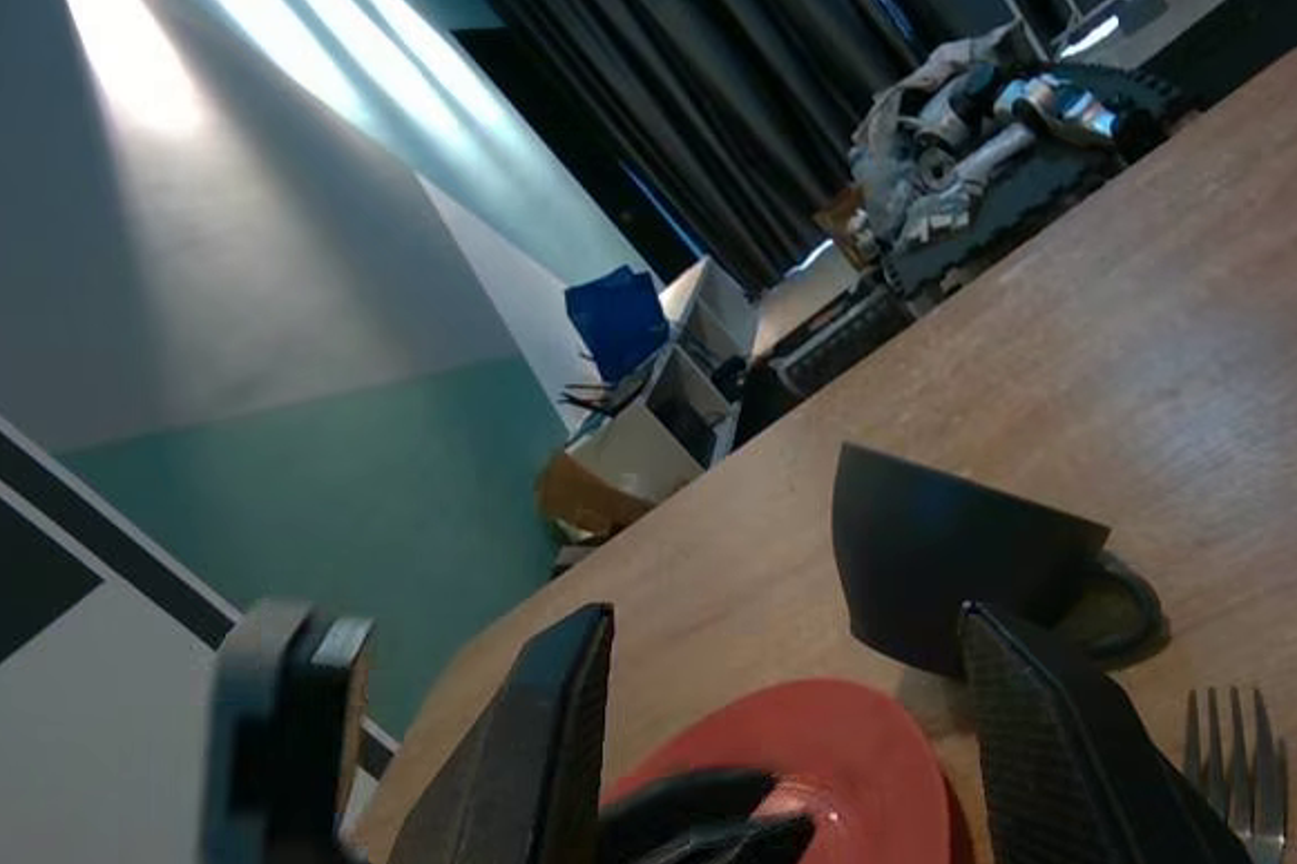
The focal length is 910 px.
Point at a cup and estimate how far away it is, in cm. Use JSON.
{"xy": [949, 563], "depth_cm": 27.4}
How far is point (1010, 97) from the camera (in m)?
1.53
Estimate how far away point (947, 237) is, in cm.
147.3
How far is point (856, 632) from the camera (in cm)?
31.7
